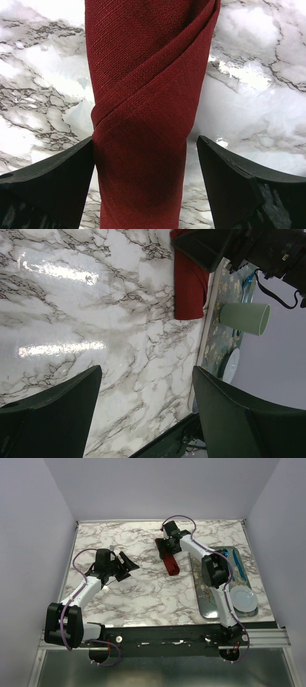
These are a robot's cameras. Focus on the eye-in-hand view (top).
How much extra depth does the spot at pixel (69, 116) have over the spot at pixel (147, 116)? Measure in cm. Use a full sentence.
In this image, the spot at pixel (69, 116) is behind the spot at pixel (147, 116) by roughly 5.5 centimetres.
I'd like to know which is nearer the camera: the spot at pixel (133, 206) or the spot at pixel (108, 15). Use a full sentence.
Of the spot at pixel (133, 206) and the spot at pixel (108, 15), the camera is closer to the spot at pixel (108, 15).
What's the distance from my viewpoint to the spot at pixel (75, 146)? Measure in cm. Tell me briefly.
The spot at pixel (75, 146) sits 11.9 centimetres from the camera.
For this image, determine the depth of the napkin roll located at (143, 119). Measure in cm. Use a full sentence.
As far as I can tell, the napkin roll located at (143, 119) is 10.3 centimetres from the camera.
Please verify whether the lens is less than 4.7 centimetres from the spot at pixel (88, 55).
No.
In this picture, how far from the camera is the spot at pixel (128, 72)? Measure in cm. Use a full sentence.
Measured from the camera, the spot at pixel (128, 72) is 10.0 centimetres away.
